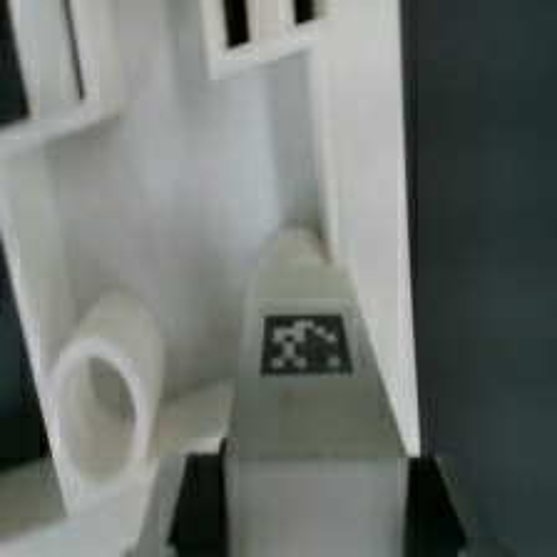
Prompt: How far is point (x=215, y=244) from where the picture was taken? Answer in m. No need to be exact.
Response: 0.15m

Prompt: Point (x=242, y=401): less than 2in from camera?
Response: no

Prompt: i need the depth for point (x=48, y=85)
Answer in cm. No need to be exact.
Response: 13cm

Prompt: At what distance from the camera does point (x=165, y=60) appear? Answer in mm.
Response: 143mm

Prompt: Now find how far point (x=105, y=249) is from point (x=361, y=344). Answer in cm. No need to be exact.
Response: 11cm

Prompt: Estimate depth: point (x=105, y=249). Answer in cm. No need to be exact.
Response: 15cm

